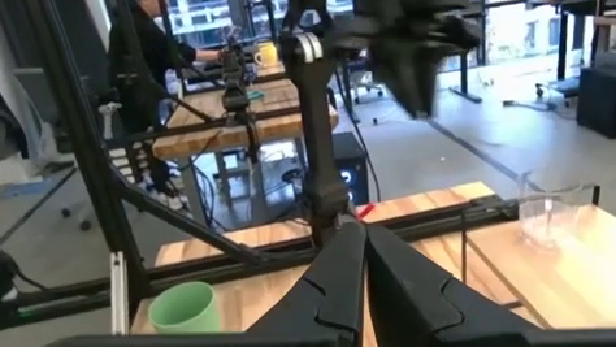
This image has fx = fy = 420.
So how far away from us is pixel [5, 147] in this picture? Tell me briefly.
In this image, the depth of pixel [5, 147] is roughly 4060 mm.

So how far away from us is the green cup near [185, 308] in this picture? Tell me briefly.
In this image, the depth of the green cup near [185, 308] is roughly 604 mm.

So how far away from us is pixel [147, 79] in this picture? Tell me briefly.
In this image, the depth of pixel [147, 79] is roughly 1989 mm.

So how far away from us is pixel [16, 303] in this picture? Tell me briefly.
In this image, the depth of pixel [16, 303] is roughly 801 mm.

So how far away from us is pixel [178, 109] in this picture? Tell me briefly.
In this image, the depth of pixel [178, 109] is roughly 2313 mm.

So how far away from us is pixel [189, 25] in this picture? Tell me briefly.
In this image, the depth of pixel [189, 25] is roughly 4624 mm.

